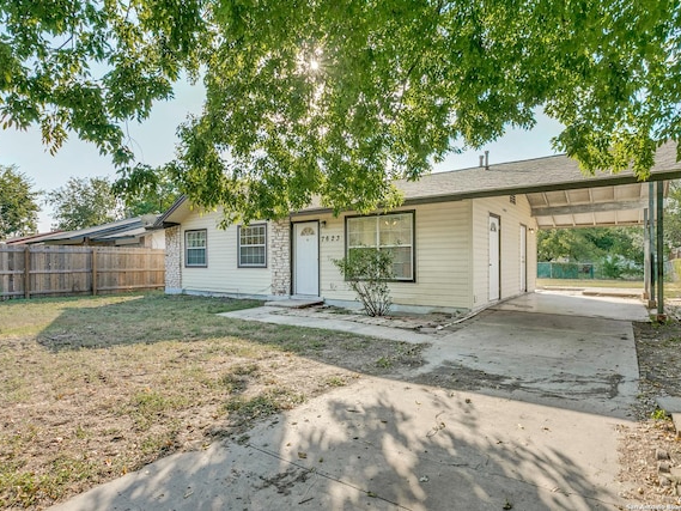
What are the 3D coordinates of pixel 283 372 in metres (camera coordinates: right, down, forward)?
(-0.68, 1.39, 4.52)

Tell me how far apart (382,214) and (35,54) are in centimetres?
705

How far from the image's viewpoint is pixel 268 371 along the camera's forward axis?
4.58 m

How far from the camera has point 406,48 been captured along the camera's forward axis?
204 inches

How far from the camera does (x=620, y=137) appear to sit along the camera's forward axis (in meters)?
5.42

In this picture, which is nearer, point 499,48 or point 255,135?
point 499,48

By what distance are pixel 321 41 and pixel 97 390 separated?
4846 millimetres

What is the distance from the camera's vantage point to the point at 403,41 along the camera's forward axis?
5044mm

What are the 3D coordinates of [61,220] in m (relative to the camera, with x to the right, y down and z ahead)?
(-24.88, -3.09, 34.39)

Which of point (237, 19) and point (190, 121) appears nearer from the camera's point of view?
point (237, 19)

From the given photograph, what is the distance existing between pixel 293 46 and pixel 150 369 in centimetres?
456

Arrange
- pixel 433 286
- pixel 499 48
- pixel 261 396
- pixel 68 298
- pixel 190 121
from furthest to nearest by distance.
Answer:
pixel 68 298 > pixel 433 286 > pixel 190 121 > pixel 499 48 > pixel 261 396

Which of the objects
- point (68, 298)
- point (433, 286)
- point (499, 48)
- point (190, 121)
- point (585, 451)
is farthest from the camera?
point (68, 298)

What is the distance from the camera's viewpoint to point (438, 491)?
2201mm

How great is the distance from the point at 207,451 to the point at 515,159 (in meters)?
11.5

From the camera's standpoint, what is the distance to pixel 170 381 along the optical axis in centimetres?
421

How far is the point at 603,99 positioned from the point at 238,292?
11.0 meters

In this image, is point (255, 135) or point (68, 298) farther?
point (68, 298)

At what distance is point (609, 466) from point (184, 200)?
42.2 feet

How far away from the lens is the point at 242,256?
12.6m

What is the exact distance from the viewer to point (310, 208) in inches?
411

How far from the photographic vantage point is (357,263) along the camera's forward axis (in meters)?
8.53

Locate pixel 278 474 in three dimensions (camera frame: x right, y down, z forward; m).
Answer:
(-0.39, 1.38, 2.41)
